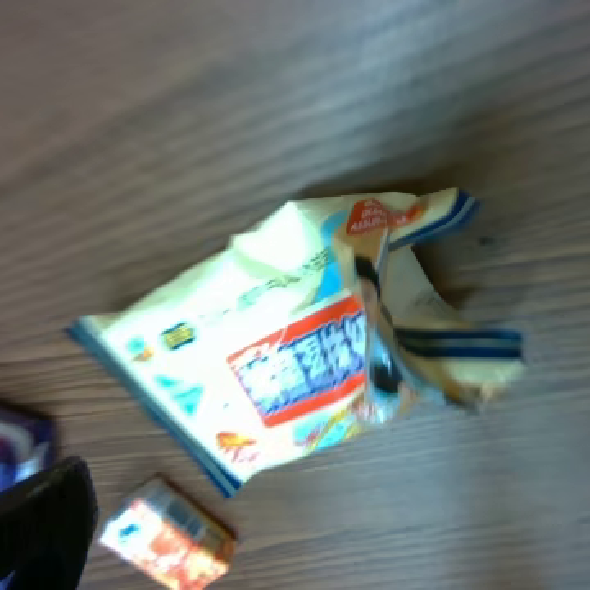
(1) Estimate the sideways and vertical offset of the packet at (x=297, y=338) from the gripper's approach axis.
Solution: left: 2.5 centimetres and down: 5.2 centimetres
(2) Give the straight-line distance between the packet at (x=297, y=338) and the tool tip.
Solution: about 15.7 centimetres
